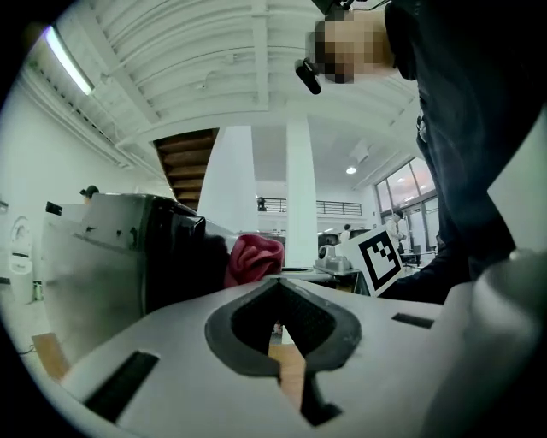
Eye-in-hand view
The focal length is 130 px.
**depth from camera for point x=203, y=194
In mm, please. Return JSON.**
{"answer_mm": 1263}

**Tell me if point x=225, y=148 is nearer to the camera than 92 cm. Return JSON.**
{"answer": false}

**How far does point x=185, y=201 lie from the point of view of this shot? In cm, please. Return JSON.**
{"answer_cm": 256.4}

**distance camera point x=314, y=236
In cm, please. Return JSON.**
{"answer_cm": 93.3}

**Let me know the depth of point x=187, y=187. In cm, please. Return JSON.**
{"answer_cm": 230.9}

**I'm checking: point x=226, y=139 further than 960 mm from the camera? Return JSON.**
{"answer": true}

